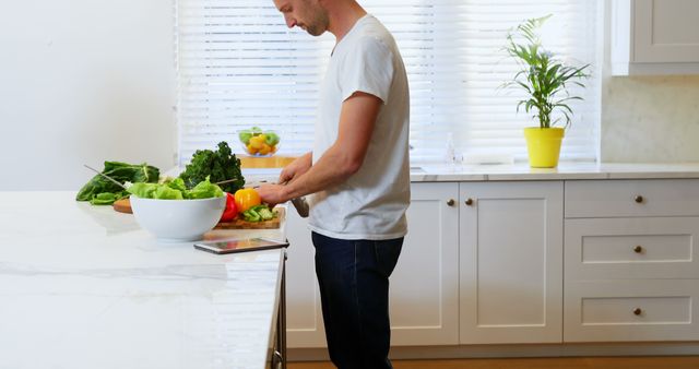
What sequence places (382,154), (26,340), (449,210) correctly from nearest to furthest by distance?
(26,340), (382,154), (449,210)

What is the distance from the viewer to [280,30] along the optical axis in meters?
4.21

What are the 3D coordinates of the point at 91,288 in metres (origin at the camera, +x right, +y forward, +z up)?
(-0.42, 1.48, -0.17)

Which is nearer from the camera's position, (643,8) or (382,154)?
(382,154)

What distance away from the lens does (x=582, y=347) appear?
3.88 metres

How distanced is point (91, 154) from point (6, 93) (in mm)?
460

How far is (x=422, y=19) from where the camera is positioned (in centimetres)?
423

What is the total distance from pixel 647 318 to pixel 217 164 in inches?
86.7

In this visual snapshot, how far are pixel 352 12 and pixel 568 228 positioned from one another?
5.75 ft

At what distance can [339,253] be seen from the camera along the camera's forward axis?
2.36 metres

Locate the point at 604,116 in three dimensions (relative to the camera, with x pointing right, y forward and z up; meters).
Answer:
(1.19, 4.28, 0.32)

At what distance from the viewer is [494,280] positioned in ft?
12.4

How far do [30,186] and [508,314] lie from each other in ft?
7.27

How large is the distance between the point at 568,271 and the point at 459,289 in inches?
18.0

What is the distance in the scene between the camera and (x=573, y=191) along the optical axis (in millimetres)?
3740

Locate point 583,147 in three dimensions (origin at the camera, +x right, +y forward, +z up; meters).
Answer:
(1.11, 4.36, 0.17)

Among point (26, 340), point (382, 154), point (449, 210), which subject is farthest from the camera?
point (449, 210)

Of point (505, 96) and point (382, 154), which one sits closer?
point (382, 154)

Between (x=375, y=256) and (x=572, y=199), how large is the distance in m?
1.65

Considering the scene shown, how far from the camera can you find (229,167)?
248cm

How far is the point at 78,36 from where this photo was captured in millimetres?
4105

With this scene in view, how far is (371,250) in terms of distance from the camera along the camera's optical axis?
233 cm

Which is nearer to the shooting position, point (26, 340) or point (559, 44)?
point (26, 340)
